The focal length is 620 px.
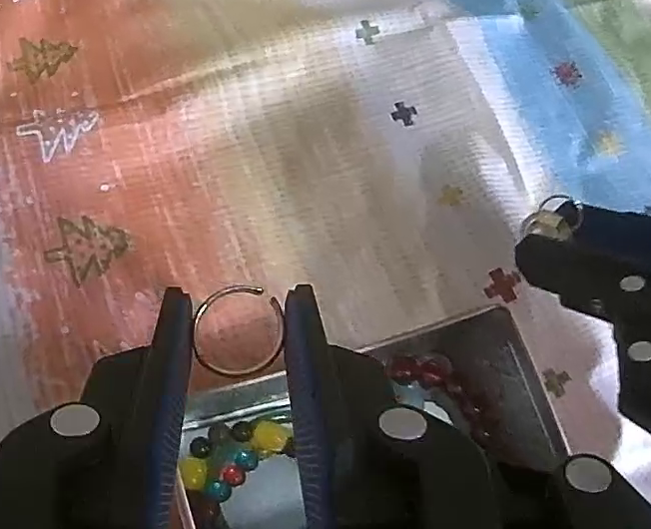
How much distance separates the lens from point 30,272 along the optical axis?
10.35 inches

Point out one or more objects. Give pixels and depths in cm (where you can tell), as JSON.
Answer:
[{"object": "dark red bead string", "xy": [436, 380]}, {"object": "metal tray", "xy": [509, 350], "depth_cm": 23.8}, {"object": "multicoloured bead bracelet", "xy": [236, 453]}, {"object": "thin open metal ring", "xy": [239, 331]}]

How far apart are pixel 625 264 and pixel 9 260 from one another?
0.255 meters

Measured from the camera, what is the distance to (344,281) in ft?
0.993

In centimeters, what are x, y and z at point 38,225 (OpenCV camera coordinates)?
(-13.8, -1.6, 27.4)

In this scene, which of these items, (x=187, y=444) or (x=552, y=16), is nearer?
(x=187, y=444)

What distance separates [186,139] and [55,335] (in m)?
0.124

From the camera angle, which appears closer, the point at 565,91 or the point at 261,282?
the point at 261,282

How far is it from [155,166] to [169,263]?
55 mm

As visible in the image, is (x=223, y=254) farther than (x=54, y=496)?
Yes

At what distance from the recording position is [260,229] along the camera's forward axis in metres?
0.303

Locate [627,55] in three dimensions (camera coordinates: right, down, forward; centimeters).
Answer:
(24.2, -15.0, 41.9)

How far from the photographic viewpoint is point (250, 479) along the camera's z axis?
0.810 ft

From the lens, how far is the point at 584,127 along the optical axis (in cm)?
37.6

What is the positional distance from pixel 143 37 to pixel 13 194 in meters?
0.123

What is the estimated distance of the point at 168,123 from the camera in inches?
11.99

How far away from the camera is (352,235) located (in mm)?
313

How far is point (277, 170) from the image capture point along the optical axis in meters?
0.317
